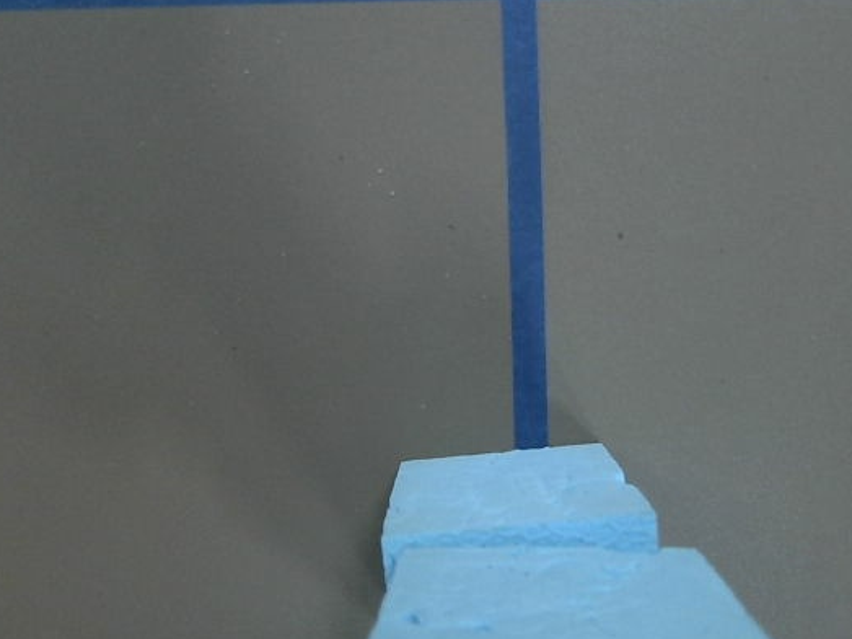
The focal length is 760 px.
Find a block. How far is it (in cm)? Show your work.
Location: (492, 621)
Endpoints: (378, 622), (753, 622)
Apparent span = 753 - 378 = 375 px
True span ≈ 6.2 cm
Depth = focal length × true span / apparent span = 760 × 6.2 / 375 = 12.6 cm
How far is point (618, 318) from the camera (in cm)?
22.1
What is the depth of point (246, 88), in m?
0.211
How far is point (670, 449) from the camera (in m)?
0.224
